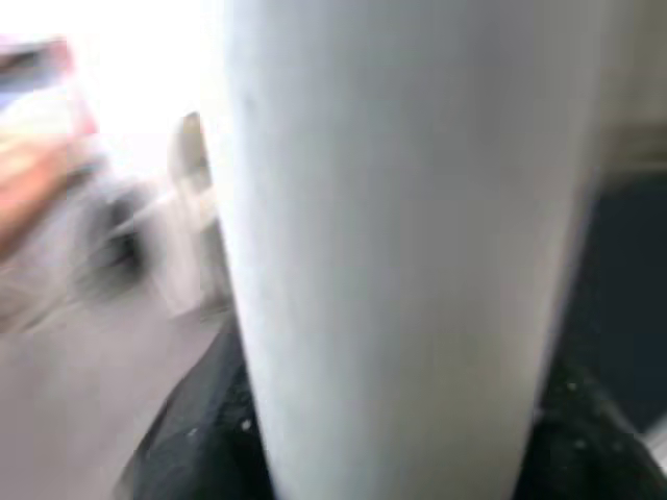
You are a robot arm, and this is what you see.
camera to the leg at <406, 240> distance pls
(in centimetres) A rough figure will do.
5 cm.
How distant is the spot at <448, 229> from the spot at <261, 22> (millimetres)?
33 mm.
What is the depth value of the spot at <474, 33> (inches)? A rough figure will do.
2 in.
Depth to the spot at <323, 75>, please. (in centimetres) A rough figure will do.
5 cm.
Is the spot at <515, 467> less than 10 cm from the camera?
Yes.
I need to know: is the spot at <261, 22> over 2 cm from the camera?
Yes.
